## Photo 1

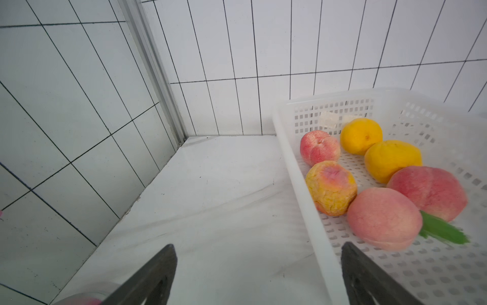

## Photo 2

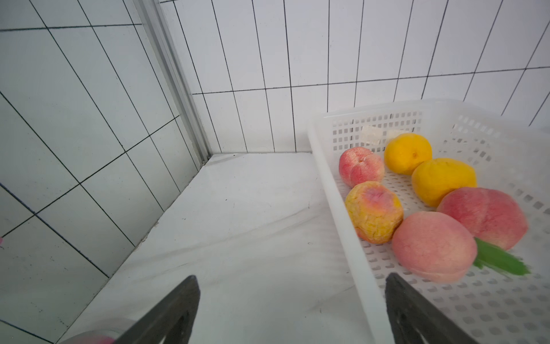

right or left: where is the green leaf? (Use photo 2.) right
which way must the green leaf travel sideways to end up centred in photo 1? left
